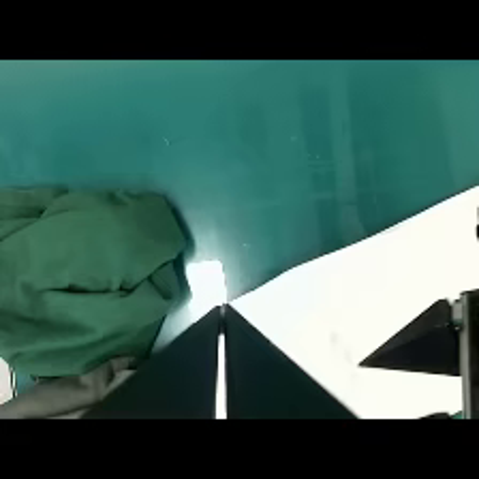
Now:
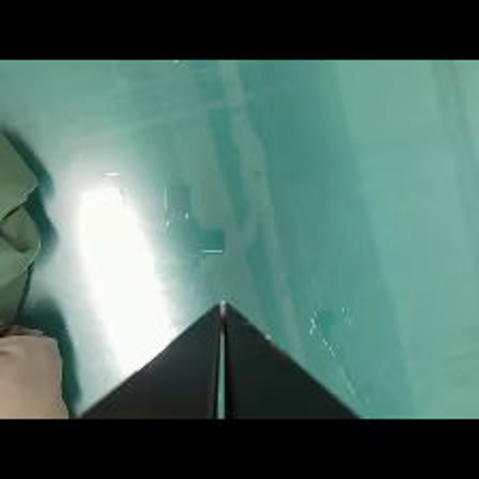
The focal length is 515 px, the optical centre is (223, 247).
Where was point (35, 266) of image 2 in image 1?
[168, 313]
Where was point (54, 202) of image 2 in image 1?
[192, 262]
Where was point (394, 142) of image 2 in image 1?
out of view
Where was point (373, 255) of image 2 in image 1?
out of view
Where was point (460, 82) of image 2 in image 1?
out of view
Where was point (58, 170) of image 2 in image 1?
[202, 236]
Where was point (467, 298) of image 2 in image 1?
out of view
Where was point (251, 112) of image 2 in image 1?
[377, 208]
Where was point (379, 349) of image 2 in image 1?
out of view
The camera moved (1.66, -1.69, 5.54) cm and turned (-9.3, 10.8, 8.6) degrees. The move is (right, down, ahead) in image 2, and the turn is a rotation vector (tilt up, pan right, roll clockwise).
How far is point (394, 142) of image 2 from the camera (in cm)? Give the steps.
Match in image 1: out of view, so can't triangulate
Estimated depth ≈ 45.6 cm
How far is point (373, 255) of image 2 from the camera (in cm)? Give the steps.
Match in image 1: out of view, so can't triangulate
Estimated depth ≈ 45.9 cm
